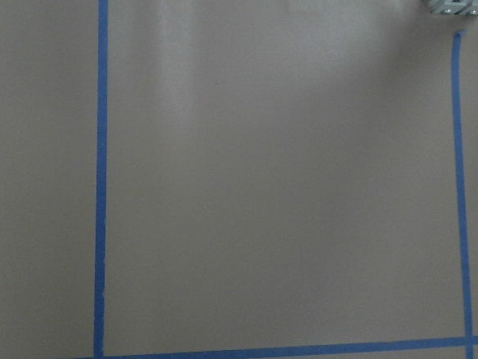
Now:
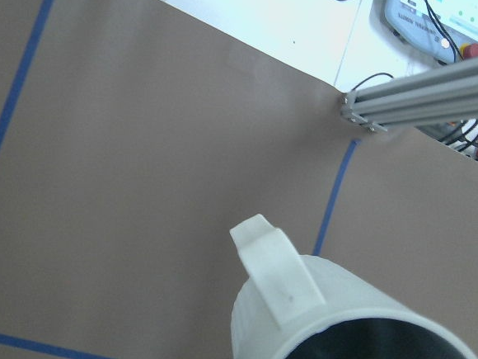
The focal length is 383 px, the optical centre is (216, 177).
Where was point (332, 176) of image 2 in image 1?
[448, 80]
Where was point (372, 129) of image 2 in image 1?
[473, 13]
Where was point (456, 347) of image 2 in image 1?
out of view
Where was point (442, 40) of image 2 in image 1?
out of view
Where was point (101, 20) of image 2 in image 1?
[156, 20]
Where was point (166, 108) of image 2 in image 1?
[247, 79]
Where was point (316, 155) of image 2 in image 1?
[421, 65]
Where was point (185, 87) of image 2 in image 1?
[258, 51]
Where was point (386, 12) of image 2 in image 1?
out of view
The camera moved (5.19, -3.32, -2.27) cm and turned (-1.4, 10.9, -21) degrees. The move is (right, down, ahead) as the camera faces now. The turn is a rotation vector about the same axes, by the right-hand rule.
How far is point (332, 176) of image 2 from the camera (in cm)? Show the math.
Same point in image 1: (448, 80)
Lens distortion: small
With the camera's turn undone = (448, 80) rotated by (1.4, -10.9, 21) degrees = (378, 149)
Shift in x = 378 − 332 = 46 px
Pixels from centre = 378 − 216 = 162 px
Depth = (focal length × move right − pixels from centre × move ahead) / shift = (383 × 5.19 − 162 × (-2.27)) / 46 = (1987.77 − (-367.74)) / 46 = 2355.51 / 46 = 51.2 cm
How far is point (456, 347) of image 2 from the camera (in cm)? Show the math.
Same point in image 1: out of view, so can't triangulate
Depth ≈ 17.7 cm
